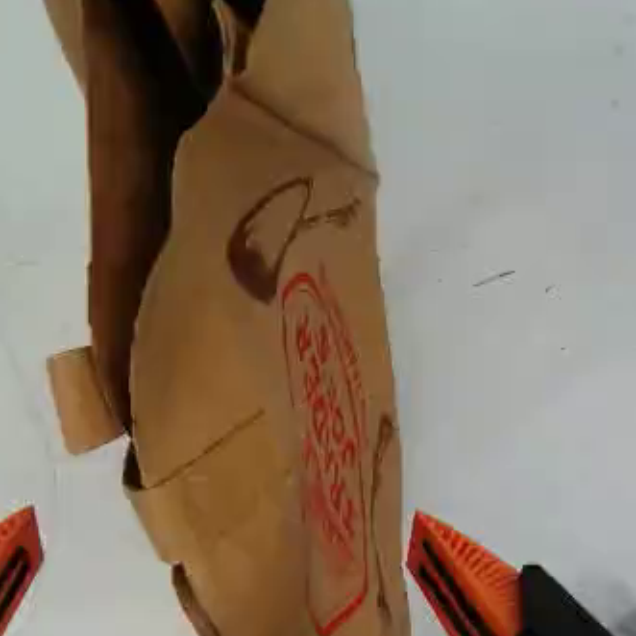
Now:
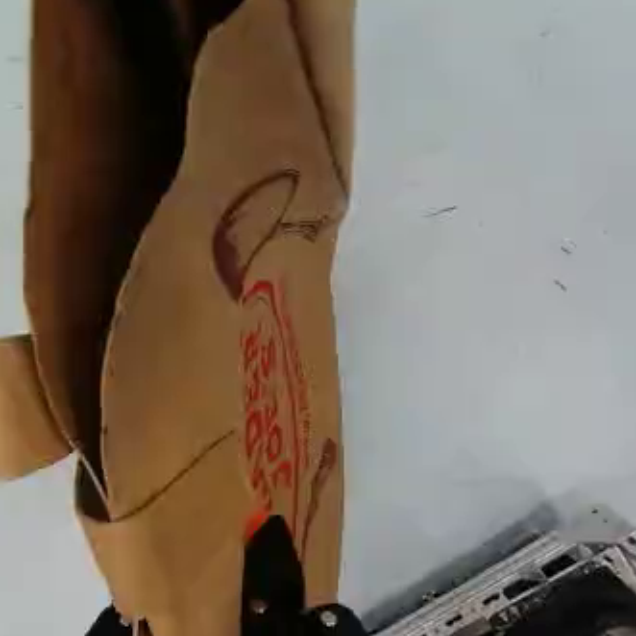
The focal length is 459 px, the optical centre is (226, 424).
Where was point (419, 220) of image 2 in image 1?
[470, 289]
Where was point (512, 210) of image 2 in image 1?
[587, 271]
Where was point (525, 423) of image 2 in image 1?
[611, 520]
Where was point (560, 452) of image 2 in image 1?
out of view
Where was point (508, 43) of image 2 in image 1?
[575, 68]
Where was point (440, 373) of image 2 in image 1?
[503, 467]
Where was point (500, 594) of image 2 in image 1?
out of view
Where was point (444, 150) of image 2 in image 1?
[498, 205]
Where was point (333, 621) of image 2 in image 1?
on the gripper
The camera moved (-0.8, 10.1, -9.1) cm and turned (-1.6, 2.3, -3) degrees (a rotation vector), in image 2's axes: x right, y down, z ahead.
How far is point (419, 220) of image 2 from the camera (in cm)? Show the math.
In image 1: (470, 289)
Lens distortion: small
Corrected for the turn = (470, 289) rotated by (1.6, -2.3, 3) degrees = (456, 290)
Disparity in y = 290 - 220 = 70 px
Pixels from centre = 290 - 424 = -134 px
Depth = (focal length * move down - pixels from centre * move ahead) / disparity = (459 * 10.1 - (-134) * (-9.1)) / 70 = (4635.9 - 1219.4) / 70 = 3416.5 / 70 = 48.8 cm
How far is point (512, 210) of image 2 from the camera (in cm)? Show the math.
In image 1: (587, 271)
Lens distortion: small
Corrected for the turn = (587, 271) rotated by (1.6, -2.3, 3) degrees = (569, 280)
Disparity in y = 280 - 210 = 70 px
Pixels from centre = 280 - 424 = -144 px
Depth = (focal length * move down - pixels from centre * move ahead) / disparity = (459 * 10.1 - (-144) * (-9.1)) / 70 = (4635.9 - 1310.4) / 70 = 3325.5 / 70 = 47.5 cm
